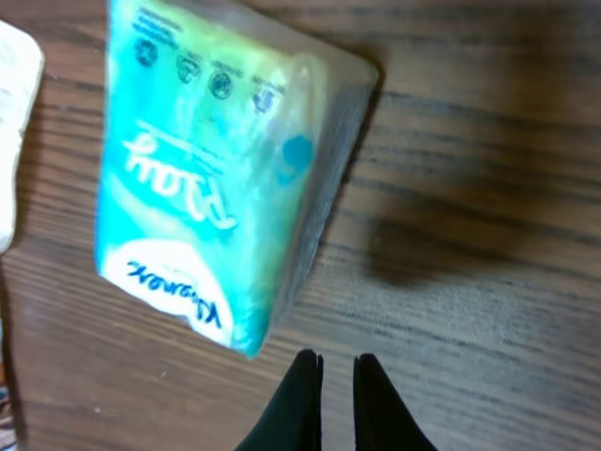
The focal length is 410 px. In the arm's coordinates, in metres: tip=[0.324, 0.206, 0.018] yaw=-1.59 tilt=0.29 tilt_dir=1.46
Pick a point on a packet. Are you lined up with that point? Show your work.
Packet: pixel (239, 98)
Going straight down, the gripper lands at: (372, 312)
Offset right in the picture ≈ -0.018 m
Offset up in the picture ≈ 0.062 m
Picture right, in the arm's axes = (cos(yaw), sin(yaw)) = (cos(-1.59), sin(-1.59)) = (-0.019, -1.000)
Picture up, in the arm's axes = (-sin(yaw), cos(yaw)) = (1.000, -0.019)
Move = offset right * picture right + offset up * picture up = -0.018 * (-0.019, -1.000) + 0.062 * (1.000, -0.019) = (0.062, 0.017) m
New position = tip + move = (0.324, 0.206) + (0.062, 0.017) = (0.386, 0.223) m
Distance to move = sqrt(0.062^2 + 0.017^2) = 0.064 m
Lined up (within 0.02 m)? 0.064 >= 0.02, so no
